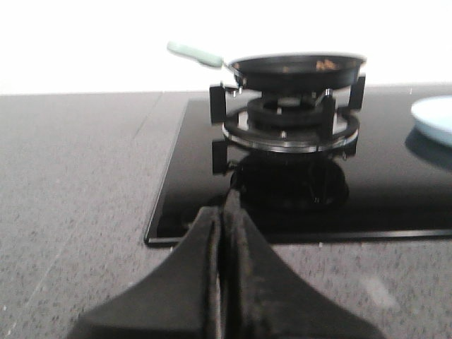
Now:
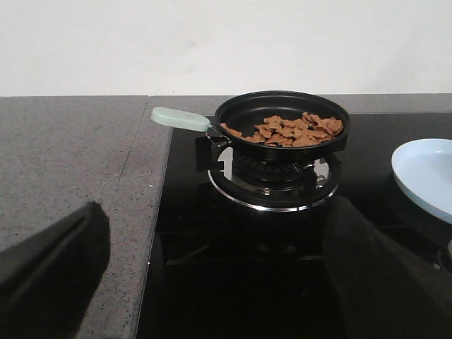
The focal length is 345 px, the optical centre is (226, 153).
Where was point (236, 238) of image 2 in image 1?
[254, 168]
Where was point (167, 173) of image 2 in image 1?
[181, 133]
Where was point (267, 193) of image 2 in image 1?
[284, 135]
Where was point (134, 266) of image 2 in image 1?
[147, 190]
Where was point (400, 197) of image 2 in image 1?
[424, 142]
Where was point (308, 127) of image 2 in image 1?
hidden
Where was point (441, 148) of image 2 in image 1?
out of view
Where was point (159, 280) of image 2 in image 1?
[173, 196]
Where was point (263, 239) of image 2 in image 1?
[281, 168]
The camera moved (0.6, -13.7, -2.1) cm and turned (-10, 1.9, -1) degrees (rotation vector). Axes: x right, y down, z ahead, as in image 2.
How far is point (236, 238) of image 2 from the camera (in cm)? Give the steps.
In image 1: (254, 168)
Lens distortion: small
Corrected for the turn = (254, 168) rotated by (10, -1.9, 1) degrees = (243, 108)
Parallax in y = 108 - 238 = -130 px
Pixels from centre = 108 - 153 = -45 px
Depth = (focal length · move down - pixels from centre · move ahead) / parallax = (345 · (-13.7) - (-45) · (-2.1)) / (-130) = (-4726.5 - 94.5) / (-130) = -4821 / (-130) = 37.1 cm
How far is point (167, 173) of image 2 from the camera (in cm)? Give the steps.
In image 1: (181, 133)
Lens distortion: small
Corrected for the turn = (181, 133) rotated by (10, -1.9, 1) degrees = (169, 70)
Parallax in y = 70 - 173 = -103 px
Pixels from centre = 70 - 153 = -83 px
Depth = (focal length · move down - pixels from centre · move ahead) / parallax = (345 · (-13.7) - (-83) · (-2.1)) / (-103) = (-4726.5 - 174.3) / (-103) = -4900.8 / (-103) = 47.6 cm
